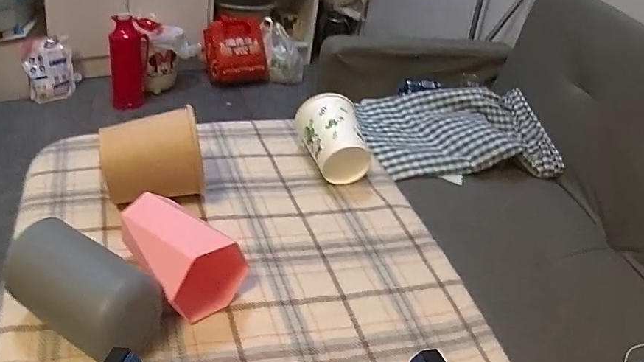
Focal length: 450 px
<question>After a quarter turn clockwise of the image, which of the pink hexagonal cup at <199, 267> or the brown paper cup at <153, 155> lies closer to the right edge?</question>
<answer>the brown paper cup</answer>
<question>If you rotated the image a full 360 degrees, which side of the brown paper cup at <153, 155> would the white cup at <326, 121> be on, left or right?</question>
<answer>right</answer>
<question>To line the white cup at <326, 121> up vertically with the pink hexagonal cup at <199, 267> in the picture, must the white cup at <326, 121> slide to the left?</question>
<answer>yes</answer>
